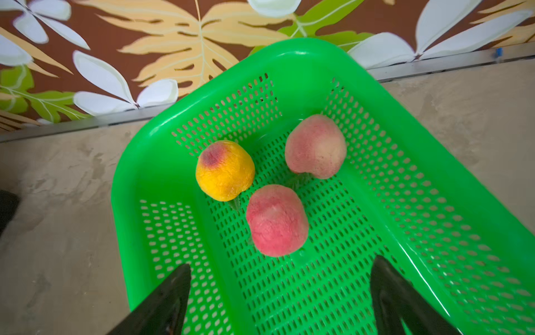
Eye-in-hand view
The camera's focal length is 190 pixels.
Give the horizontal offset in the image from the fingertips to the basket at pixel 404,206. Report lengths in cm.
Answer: 13.6 cm right
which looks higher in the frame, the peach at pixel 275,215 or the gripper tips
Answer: the peach at pixel 275,215
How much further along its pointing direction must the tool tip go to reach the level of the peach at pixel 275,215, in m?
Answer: 0.077 m
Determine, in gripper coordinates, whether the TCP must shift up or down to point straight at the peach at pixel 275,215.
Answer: down
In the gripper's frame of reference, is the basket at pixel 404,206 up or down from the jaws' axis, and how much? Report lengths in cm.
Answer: 2.9 cm down
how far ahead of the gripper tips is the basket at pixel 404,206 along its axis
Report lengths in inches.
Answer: 3.5 in
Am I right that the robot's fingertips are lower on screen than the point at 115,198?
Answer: yes
